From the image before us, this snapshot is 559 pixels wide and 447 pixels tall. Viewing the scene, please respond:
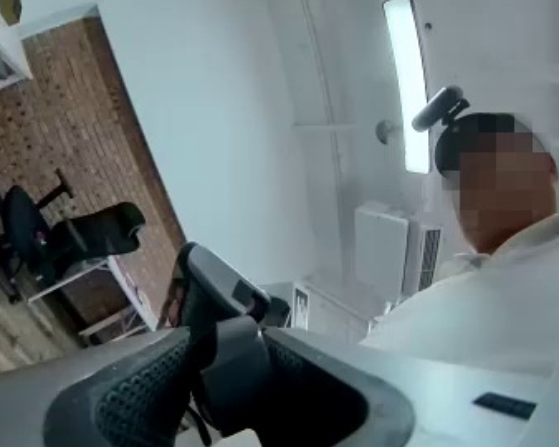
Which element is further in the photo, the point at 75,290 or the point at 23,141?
the point at 75,290

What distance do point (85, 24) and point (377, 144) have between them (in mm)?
2691

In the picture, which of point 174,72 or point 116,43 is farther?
point 174,72

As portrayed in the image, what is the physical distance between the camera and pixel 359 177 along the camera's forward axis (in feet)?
8.326

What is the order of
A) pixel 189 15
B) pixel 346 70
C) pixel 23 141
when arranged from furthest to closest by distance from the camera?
pixel 346 70 > pixel 189 15 > pixel 23 141

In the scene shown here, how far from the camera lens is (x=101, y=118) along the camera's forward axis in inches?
61.42

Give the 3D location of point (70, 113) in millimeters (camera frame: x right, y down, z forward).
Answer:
(-1577, -859, 1390)

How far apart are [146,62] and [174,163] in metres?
0.875

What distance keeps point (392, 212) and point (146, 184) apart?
7.362ft

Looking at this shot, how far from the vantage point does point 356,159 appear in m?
2.455

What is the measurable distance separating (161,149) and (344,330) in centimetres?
353.6

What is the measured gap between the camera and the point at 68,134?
4.711ft

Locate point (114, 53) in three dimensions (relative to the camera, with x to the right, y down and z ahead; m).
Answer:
(-1.179, -1.293, 1.370)

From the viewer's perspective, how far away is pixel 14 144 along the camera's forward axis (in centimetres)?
118.1

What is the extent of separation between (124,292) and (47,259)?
89.8 cm

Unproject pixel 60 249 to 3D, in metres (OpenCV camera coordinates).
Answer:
(-1.315, 0.178, 1.155)

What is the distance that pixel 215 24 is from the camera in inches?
69.42

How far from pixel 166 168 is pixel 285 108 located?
4.530 ft

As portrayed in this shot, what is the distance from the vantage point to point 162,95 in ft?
5.633

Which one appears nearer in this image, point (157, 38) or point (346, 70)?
point (157, 38)

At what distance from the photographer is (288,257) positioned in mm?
3252

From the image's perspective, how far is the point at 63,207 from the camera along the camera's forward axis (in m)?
1.570

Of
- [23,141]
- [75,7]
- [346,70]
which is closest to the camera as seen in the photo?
[75,7]
